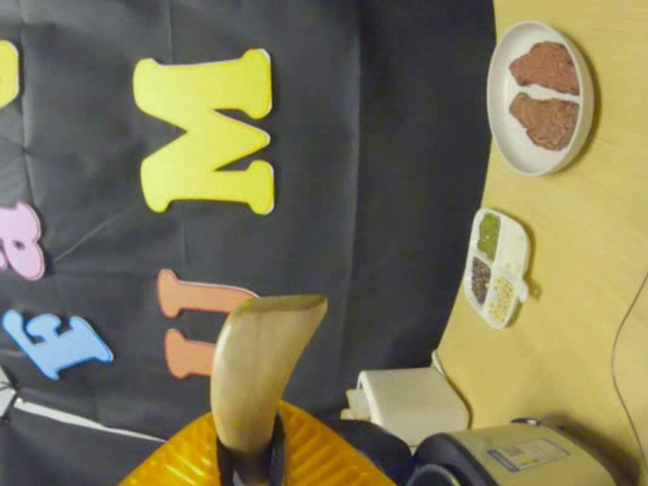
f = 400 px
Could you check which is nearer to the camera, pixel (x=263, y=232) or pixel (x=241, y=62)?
Pixel (x=241, y=62)
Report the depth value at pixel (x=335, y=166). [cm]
Roughly 73.2 cm
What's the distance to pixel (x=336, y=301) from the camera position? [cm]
Roughly 82.6 cm
